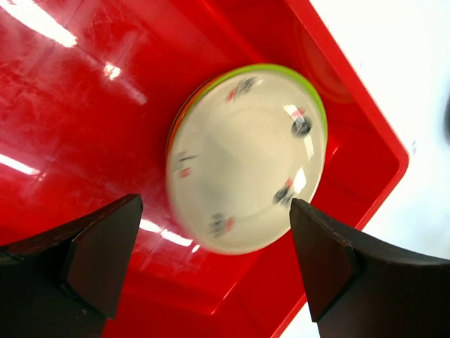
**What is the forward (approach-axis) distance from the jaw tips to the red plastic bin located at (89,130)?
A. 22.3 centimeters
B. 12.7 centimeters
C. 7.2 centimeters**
C. 7.2 centimeters

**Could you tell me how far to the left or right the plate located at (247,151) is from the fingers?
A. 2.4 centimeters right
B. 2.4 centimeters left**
A. 2.4 centimeters right

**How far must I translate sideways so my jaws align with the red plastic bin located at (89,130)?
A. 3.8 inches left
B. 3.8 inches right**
A. 3.8 inches left

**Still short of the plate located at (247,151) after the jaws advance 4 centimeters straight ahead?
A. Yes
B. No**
A. Yes

